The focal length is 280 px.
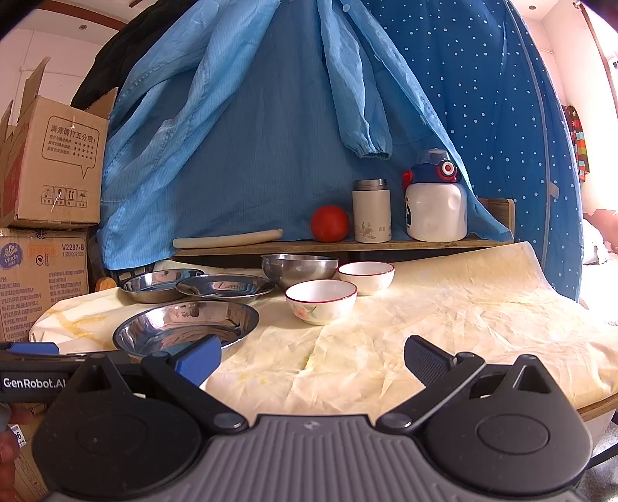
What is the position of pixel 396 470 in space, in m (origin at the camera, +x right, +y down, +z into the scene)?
(0.015, 0.037, 0.040)

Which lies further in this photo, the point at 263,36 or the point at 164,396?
the point at 263,36

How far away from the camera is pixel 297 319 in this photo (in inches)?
13.62

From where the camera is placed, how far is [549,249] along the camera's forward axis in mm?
445

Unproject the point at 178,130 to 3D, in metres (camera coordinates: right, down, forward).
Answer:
(-0.228, -0.231, 0.398)

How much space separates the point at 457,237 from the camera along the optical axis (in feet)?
1.40

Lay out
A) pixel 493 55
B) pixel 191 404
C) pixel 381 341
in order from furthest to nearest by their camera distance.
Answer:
pixel 493 55 > pixel 381 341 > pixel 191 404

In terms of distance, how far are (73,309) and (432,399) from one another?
471 mm

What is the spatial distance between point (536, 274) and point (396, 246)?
0.824 ft

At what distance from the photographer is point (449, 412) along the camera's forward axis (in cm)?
5.4

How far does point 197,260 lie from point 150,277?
111 millimetres

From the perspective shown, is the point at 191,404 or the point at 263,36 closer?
the point at 191,404

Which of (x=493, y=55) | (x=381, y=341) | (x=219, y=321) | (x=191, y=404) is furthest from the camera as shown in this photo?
(x=493, y=55)

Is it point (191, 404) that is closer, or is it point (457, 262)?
point (191, 404)

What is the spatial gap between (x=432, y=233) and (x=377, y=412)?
1.103ft

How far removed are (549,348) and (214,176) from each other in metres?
0.64

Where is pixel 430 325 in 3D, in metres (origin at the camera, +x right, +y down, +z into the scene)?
(0.129, 0.065, 0.292)

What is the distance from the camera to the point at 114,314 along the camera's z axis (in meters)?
0.35

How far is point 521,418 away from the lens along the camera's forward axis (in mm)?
46

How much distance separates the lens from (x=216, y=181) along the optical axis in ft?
1.86

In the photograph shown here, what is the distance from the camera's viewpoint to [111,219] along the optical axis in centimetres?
42.1

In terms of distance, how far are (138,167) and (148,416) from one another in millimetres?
471

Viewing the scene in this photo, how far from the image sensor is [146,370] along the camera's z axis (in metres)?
0.07
